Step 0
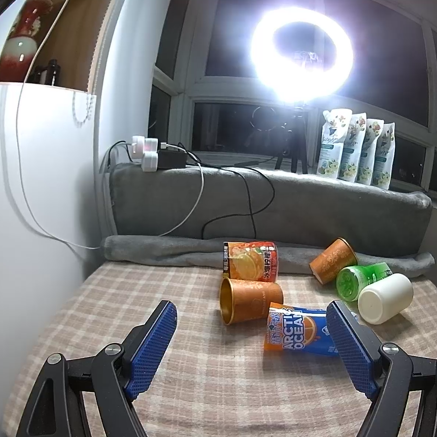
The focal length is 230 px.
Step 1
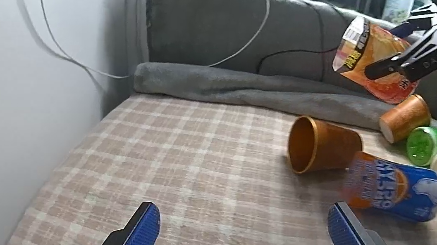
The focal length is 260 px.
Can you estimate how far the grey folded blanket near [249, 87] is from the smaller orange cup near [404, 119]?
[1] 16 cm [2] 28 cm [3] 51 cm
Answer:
2
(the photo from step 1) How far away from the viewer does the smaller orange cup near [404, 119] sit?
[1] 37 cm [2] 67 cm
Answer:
1
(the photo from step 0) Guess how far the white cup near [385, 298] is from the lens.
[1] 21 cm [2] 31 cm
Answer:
2
